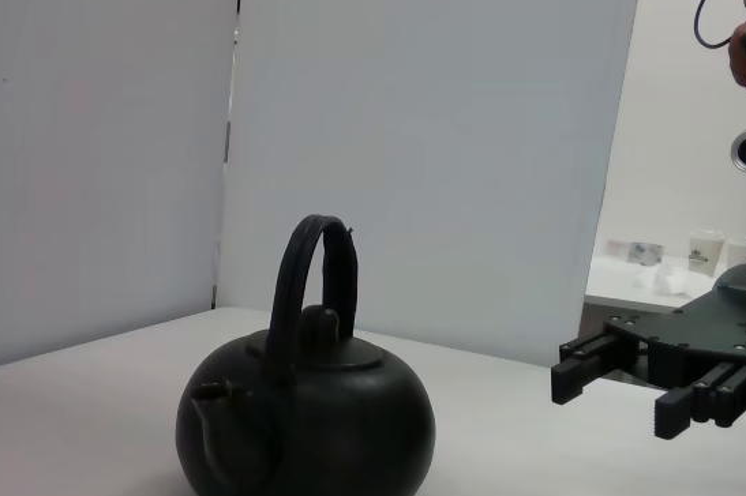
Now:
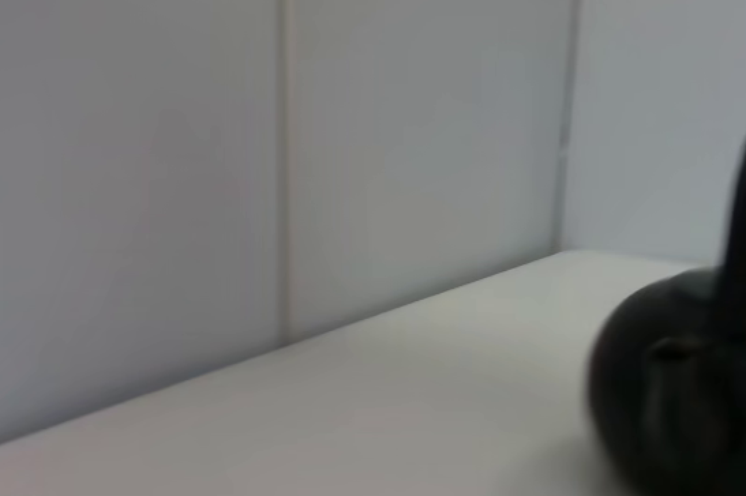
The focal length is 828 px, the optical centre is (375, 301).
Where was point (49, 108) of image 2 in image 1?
out of view
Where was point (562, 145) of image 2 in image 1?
[219, 211]
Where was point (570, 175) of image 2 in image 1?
[227, 238]
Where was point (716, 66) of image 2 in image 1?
[346, 156]
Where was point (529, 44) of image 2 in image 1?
[185, 118]
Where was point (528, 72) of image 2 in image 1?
[184, 143]
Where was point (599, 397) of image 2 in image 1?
[181, 434]
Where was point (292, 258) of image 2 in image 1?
out of view
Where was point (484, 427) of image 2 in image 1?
[93, 467]
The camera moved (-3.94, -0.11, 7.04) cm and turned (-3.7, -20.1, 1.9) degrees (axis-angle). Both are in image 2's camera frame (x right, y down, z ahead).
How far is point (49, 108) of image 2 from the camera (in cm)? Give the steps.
Match in image 1: out of view, so can't triangulate
Estimated depth: about 39.6 cm
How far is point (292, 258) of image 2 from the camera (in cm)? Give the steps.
Match in image 1: out of view, so can't triangulate
Estimated depth: about 54.9 cm
